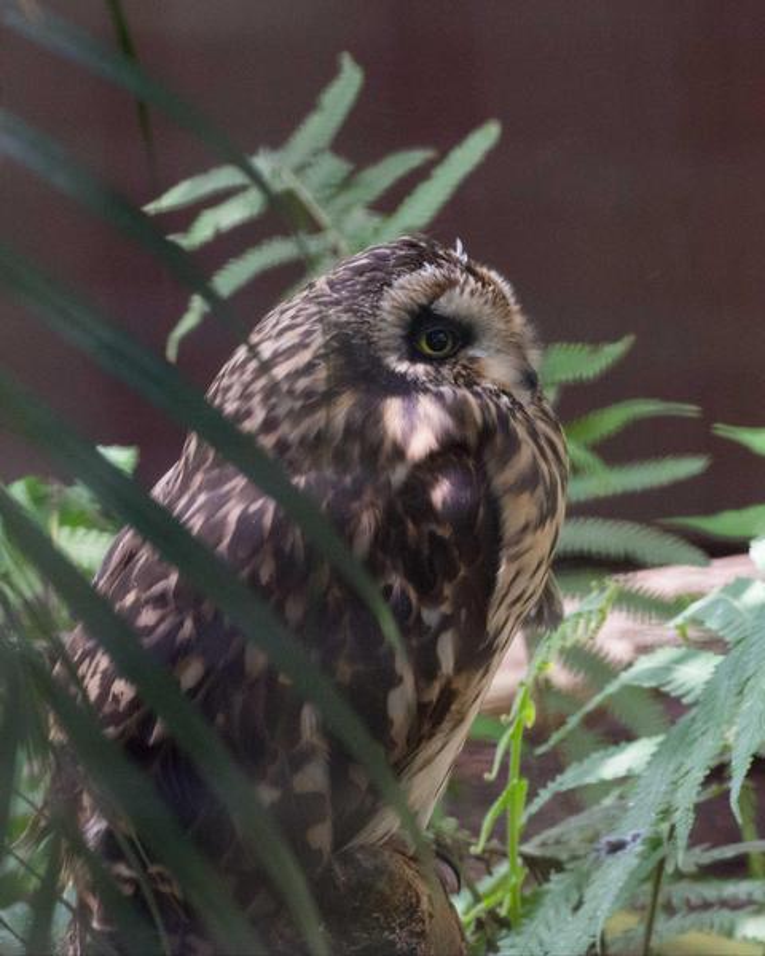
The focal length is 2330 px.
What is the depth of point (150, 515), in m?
0.456
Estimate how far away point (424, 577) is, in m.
0.853
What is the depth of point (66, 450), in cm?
45.2
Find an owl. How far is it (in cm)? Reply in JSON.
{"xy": [408, 510], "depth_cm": 84.7}
